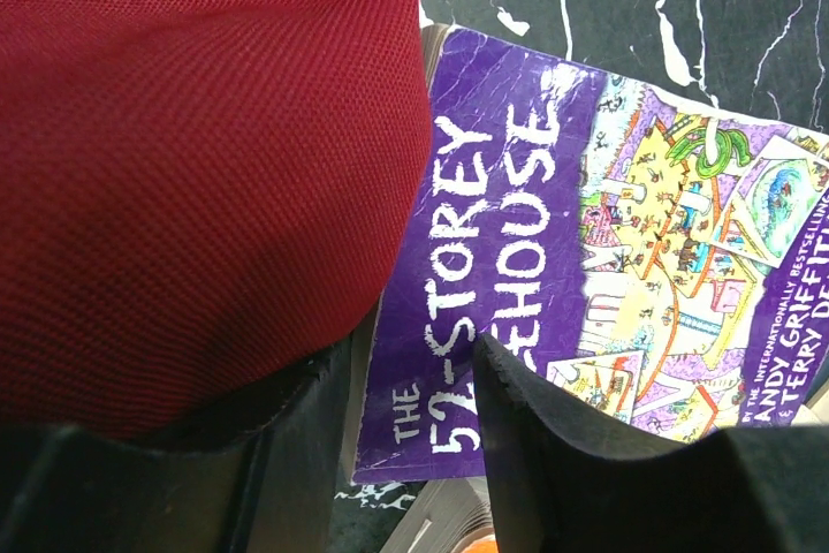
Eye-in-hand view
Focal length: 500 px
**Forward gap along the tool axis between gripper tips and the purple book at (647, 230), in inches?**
1.2 in

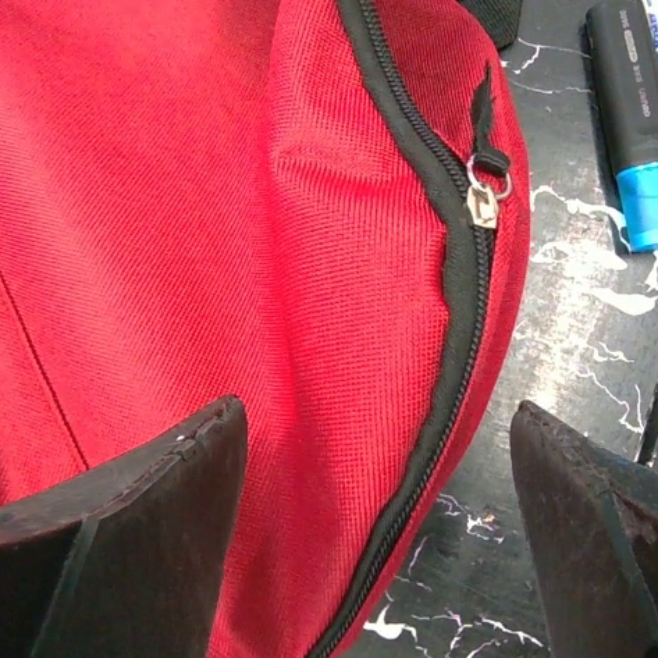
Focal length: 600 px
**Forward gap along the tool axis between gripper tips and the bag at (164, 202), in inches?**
2.6 in

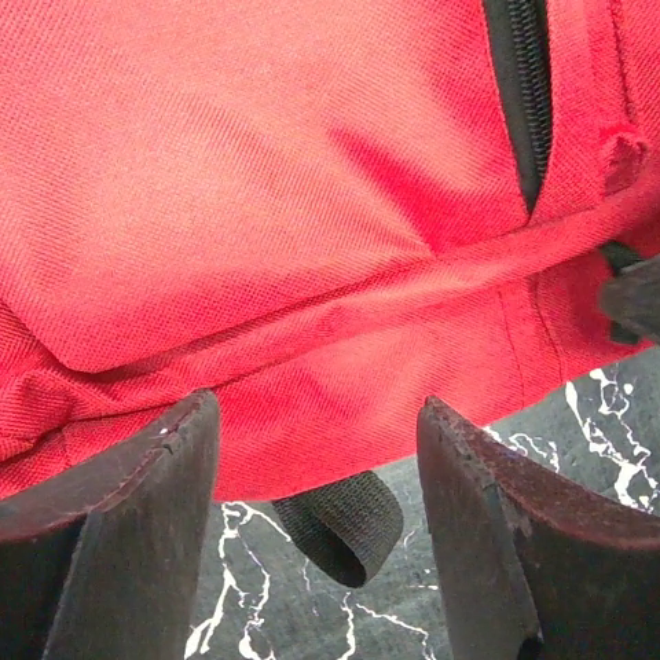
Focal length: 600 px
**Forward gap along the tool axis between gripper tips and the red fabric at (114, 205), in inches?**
1.6 in

